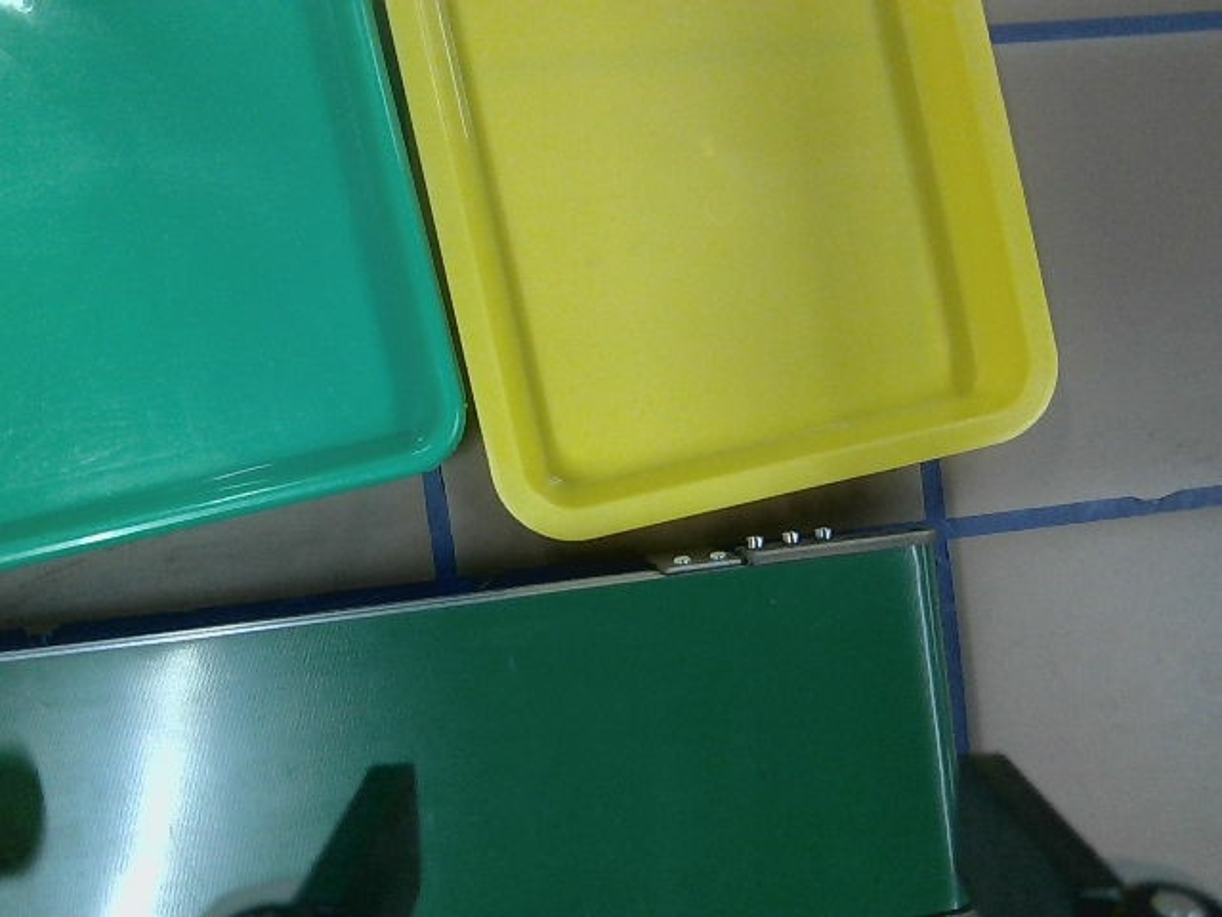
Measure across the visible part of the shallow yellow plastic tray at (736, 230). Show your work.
Real size ≈ 25.9 cm
Opposite edges: (449, 278), (1013, 152)
Size in the image = √((1013 − 449)² + (278 − 152)²) = 578 px
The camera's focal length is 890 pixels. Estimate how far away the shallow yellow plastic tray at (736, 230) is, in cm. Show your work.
Depth = focal length × real size ÷ size in the image = 890 × 25.9 ÷ 578 = 39.9 cm
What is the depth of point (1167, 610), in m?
0.441
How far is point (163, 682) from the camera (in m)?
0.337
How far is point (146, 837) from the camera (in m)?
0.336
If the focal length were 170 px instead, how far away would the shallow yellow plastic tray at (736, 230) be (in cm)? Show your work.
Depth = focal length × real size ÷ size in the image = 170 × 25.9 ÷ 578 = 7.6 cm
